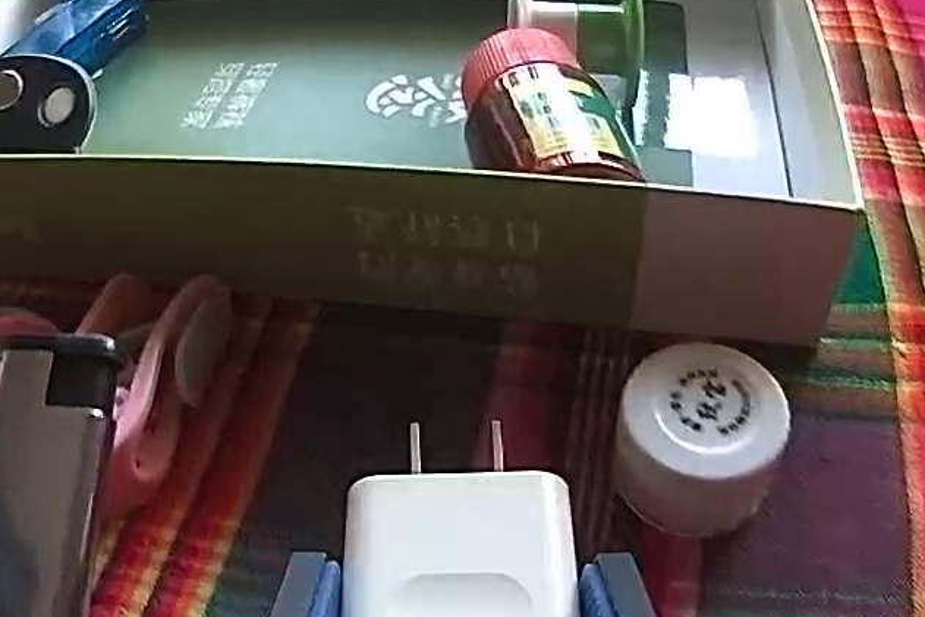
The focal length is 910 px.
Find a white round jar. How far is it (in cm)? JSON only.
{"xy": [702, 434], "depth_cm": 13.1}
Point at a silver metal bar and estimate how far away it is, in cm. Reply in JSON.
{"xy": [24, 544], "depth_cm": 12.1}
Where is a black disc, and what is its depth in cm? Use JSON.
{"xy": [15, 106], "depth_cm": 19.9}
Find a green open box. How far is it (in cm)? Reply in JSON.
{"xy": [311, 233], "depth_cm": 16.3}
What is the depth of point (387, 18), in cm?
25.1
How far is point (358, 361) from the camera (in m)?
0.17
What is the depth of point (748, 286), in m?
0.15
